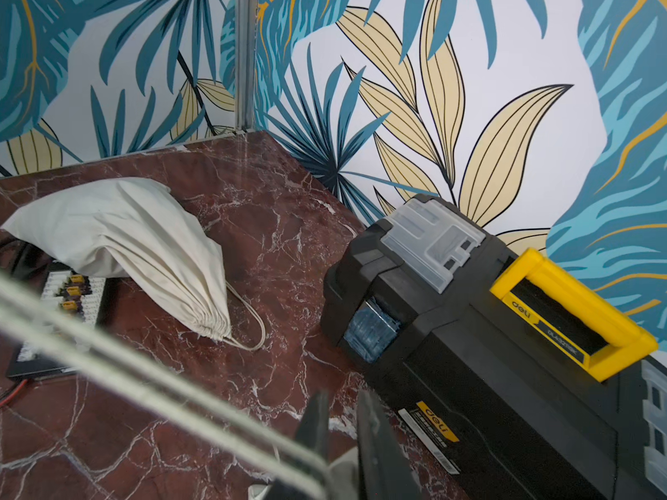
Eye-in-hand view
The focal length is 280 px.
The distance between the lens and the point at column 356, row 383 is 385 millimeters.
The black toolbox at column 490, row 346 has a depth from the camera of 253 millimeters.
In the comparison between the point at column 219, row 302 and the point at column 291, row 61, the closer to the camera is the point at column 219, row 302.
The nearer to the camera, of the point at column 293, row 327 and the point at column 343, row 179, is the point at column 293, row 327.
